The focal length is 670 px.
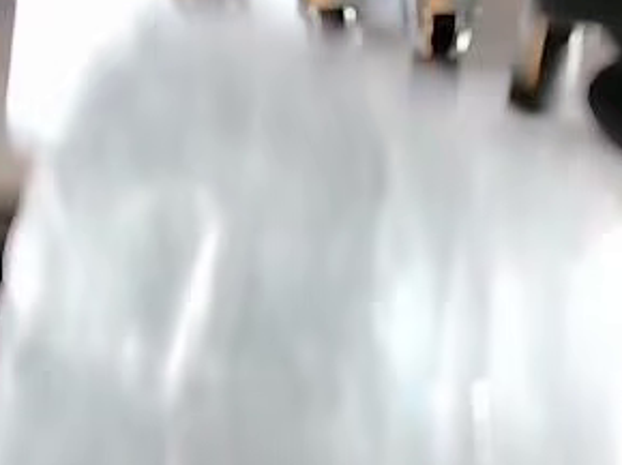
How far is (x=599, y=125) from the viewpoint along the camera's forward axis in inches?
2.67

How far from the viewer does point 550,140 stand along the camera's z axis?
0.156 metres

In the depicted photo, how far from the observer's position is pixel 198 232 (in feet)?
0.479

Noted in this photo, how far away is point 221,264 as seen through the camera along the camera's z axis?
0.144 metres
